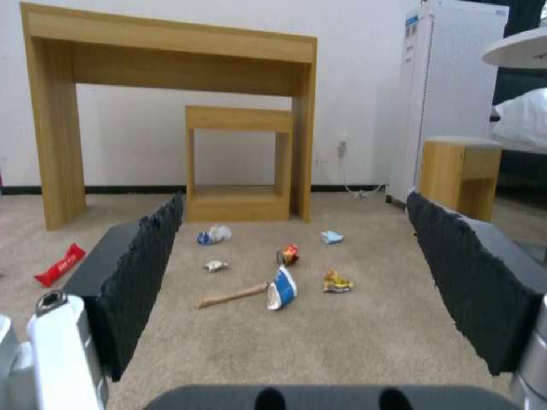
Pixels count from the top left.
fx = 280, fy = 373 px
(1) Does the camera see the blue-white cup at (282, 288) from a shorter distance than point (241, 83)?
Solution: yes
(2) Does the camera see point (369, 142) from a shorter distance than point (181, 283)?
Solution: no
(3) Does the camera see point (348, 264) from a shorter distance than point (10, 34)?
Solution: yes
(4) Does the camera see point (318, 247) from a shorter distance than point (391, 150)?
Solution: yes
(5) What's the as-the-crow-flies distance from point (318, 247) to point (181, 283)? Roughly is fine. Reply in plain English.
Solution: It's about 0.6 metres.
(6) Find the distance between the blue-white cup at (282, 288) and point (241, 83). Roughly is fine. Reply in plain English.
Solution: roughly 1.2 metres
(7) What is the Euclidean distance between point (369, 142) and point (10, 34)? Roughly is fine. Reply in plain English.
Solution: ~2.5 metres
